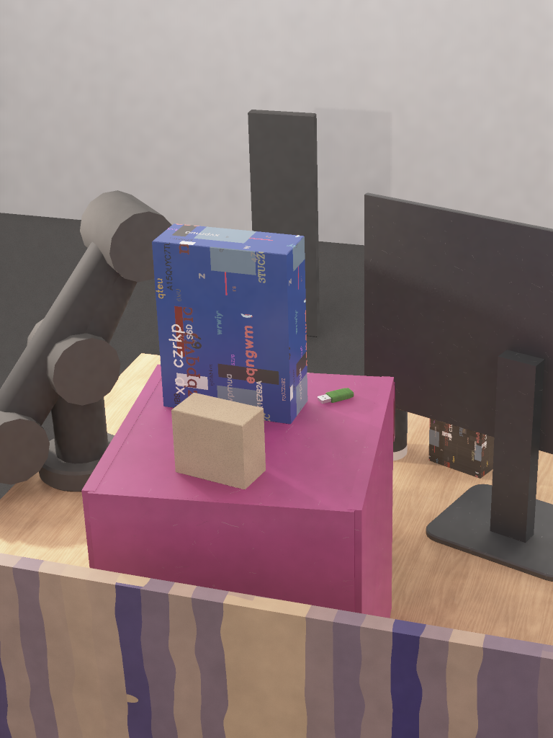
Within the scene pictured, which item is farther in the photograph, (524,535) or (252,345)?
(524,535)

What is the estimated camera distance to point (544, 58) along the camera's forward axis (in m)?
4.819

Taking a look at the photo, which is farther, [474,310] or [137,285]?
[137,285]

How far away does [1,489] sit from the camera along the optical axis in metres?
3.725

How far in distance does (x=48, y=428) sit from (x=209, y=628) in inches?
108.79

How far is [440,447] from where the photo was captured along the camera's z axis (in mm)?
2109

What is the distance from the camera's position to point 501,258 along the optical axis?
5.859 ft

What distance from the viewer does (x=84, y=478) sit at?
2.064 m

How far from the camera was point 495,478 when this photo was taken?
1.889 meters

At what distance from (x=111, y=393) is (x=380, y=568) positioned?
89.4cm

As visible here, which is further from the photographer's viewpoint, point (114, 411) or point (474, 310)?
point (114, 411)

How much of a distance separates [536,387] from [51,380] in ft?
2.276

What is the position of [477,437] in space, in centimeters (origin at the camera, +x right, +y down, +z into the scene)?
(29.9, 10.2, 205.5)

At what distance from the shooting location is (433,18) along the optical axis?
4.883 m

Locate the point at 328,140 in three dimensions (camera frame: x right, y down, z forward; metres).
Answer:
(0.197, -0.861, 5.204)

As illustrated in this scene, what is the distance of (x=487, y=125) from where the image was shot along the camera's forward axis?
498.4 centimetres

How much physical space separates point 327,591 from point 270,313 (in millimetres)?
303

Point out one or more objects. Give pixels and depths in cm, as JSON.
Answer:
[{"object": "box", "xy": [232, 317], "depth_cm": 150.9}]
